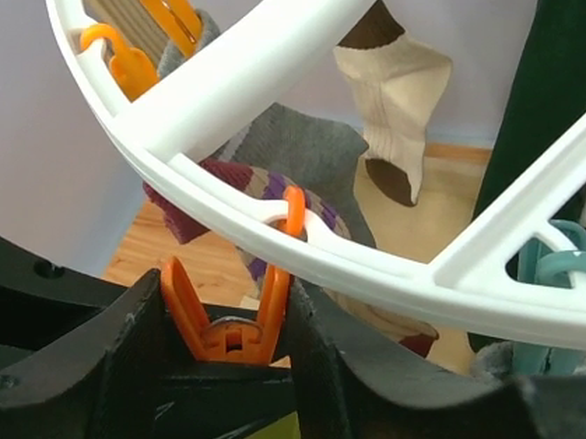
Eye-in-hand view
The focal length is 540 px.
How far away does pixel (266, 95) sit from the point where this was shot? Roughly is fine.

Roughly 15 cm

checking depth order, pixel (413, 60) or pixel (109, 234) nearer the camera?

Pixel (413, 60)

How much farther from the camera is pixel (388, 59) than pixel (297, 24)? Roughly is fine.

Roughly 22 cm

